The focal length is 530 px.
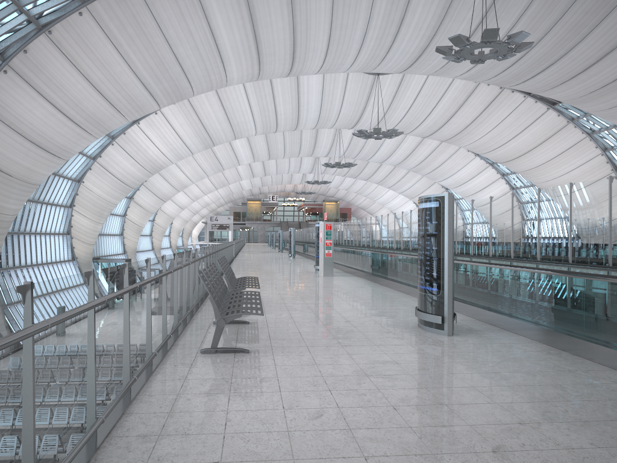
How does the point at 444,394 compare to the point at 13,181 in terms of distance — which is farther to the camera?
the point at 13,181

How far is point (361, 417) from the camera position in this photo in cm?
382

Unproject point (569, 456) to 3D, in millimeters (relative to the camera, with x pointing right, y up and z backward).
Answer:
(1540, -1327, -3151)

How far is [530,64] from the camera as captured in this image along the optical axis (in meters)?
31.4

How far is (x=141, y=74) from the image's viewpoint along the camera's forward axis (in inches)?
1069

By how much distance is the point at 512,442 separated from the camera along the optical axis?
3.36 metres

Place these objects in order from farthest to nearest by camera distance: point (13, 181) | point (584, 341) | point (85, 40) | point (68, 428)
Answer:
point (13, 181) > point (85, 40) > point (584, 341) > point (68, 428)

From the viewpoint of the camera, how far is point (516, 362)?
5567 millimetres

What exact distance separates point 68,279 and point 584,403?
3.86 m

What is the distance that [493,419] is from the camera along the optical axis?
379 cm

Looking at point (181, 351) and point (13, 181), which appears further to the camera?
point (13, 181)

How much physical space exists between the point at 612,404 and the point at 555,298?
2.46m

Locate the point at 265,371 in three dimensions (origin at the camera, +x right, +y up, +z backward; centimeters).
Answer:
(-41, -134, -510)

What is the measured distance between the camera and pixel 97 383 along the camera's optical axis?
3.62m

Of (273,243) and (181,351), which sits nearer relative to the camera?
(181,351)

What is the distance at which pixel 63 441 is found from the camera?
2953 millimetres

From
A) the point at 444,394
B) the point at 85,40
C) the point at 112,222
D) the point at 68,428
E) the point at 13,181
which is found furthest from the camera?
the point at 112,222

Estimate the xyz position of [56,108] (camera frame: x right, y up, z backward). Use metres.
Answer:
(-12.50, 6.08, -26.48)

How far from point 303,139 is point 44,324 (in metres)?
62.1

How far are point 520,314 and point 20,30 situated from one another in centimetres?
2352

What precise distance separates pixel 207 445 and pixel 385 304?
733 centimetres

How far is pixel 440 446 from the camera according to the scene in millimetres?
3293

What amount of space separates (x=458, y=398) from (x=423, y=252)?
3378 millimetres
